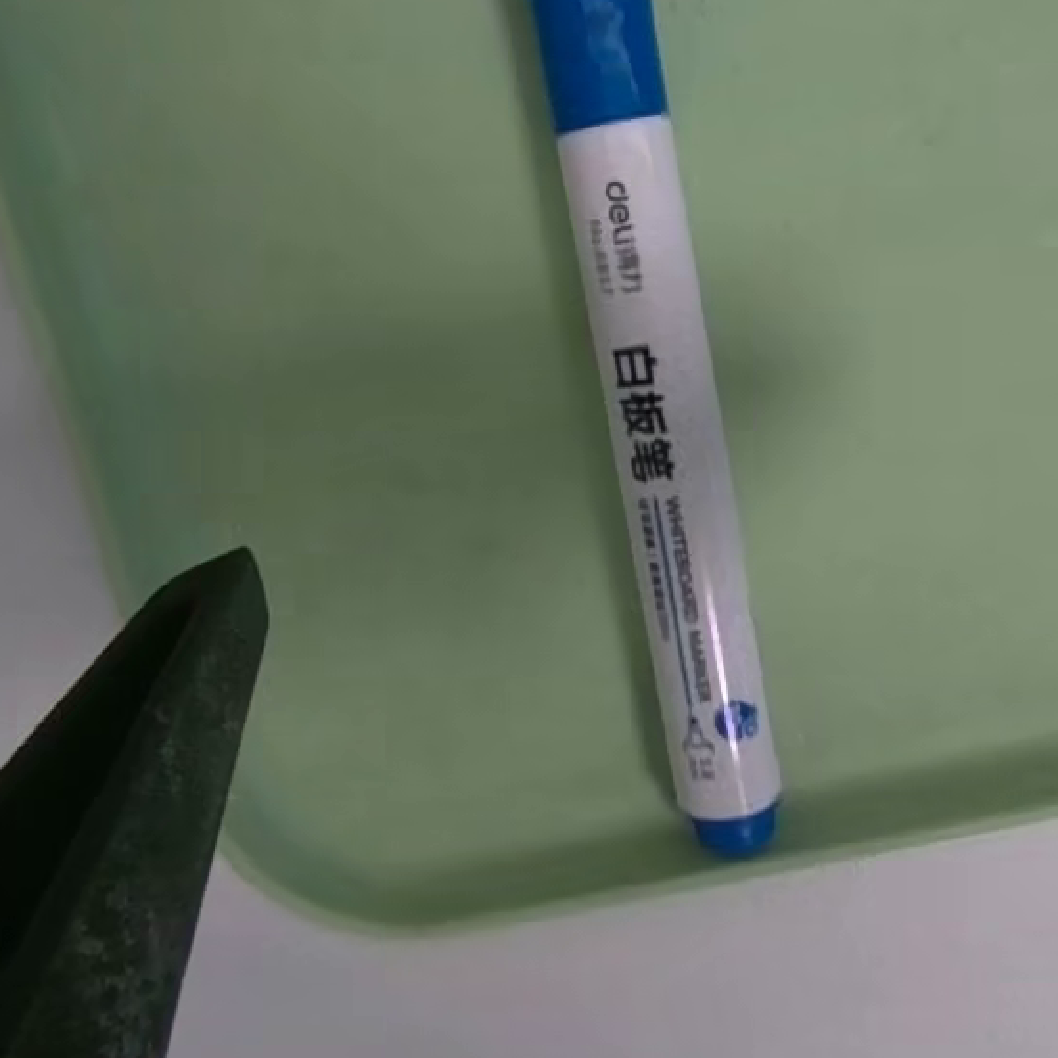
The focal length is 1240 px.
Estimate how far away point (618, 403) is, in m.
0.17
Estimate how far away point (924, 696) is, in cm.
19.9
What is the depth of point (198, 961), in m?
0.21
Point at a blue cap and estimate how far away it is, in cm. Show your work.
Pixel: (593, 10)
Opposite edges: (538, 38), (652, 21)
Apparent span = sqrt((652 - 538)**2 + (38 - 21)**2) = 115 px
Real span ~ 1.5 cm
Distance = focal length * real span / apparent span = 1240 * 1.5 / 115 = 16.2 cm
